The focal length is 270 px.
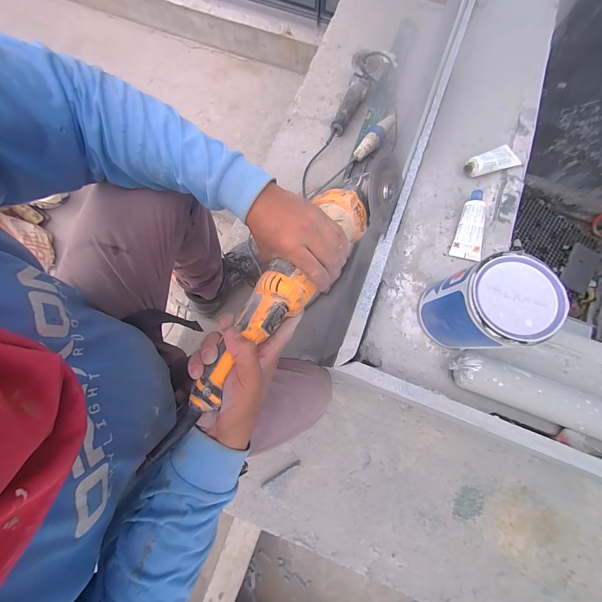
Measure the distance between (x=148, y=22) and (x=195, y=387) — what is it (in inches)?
108.23

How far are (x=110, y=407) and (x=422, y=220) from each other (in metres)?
0.48

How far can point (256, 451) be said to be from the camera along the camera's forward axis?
0.51 metres

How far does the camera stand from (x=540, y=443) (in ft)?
1.08

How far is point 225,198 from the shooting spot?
305 mm

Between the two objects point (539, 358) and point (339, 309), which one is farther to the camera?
point (339, 309)

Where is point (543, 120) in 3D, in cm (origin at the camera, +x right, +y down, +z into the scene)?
(116.4, -86.6, 129.8)

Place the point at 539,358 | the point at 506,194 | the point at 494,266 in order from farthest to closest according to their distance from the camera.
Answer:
1. the point at 506,194
2. the point at 539,358
3. the point at 494,266

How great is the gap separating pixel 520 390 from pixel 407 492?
541 millimetres

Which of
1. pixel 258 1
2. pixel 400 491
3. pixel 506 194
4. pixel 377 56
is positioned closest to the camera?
pixel 506 194

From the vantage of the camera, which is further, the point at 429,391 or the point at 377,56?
the point at 377,56

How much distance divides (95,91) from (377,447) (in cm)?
86.5

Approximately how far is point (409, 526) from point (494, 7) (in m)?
1.20

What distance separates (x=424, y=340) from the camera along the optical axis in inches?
15.61

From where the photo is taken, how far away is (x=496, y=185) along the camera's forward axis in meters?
0.46

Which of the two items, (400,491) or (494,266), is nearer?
(494,266)

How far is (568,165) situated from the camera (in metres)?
1.44

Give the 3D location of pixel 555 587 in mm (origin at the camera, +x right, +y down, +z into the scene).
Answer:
(638, 719, 679)

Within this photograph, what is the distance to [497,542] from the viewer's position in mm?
693

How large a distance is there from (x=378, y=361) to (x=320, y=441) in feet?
1.49

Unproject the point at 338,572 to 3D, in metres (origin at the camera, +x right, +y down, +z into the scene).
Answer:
(0.183, 1.341, 1.336)

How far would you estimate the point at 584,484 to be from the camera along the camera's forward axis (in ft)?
2.37

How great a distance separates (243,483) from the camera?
2.320ft
